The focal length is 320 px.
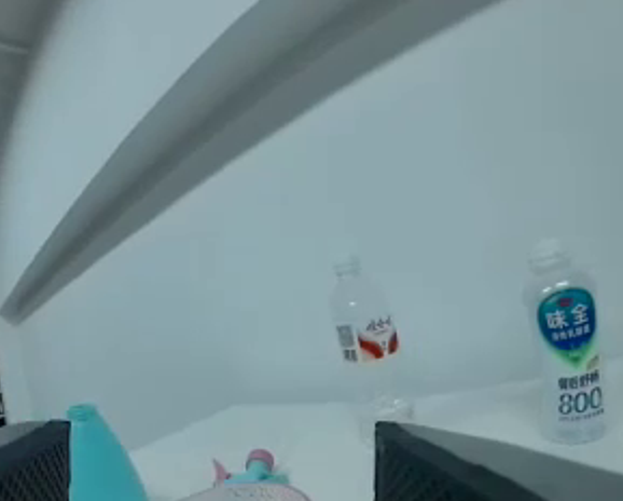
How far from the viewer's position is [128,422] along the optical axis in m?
1.072

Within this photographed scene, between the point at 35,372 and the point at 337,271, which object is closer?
the point at 337,271

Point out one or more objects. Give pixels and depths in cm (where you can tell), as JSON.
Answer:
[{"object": "blue label", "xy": [565, 344]}, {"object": "red label", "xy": [367, 342], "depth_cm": 36.2}]

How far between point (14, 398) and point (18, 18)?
3.272m

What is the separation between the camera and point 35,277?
1.529m

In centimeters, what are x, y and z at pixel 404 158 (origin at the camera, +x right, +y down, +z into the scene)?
(16.4, -15.8, 57.7)

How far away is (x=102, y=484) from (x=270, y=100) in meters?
0.757

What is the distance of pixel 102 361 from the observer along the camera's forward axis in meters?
1.177

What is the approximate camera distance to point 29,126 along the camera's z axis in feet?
4.593

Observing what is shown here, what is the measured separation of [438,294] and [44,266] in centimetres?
190.9

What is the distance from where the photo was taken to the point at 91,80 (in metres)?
0.917

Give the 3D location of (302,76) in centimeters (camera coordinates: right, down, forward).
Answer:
(-0.5, -37.4, 67.4)

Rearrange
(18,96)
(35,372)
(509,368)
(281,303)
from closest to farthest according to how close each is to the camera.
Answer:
(509,368) < (281,303) < (18,96) < (35,372)

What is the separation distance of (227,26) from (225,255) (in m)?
0.516

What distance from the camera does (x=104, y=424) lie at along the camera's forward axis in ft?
0.711

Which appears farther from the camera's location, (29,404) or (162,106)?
(29,404)

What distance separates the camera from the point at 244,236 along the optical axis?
75.9 cm

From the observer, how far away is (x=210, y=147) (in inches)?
32.26
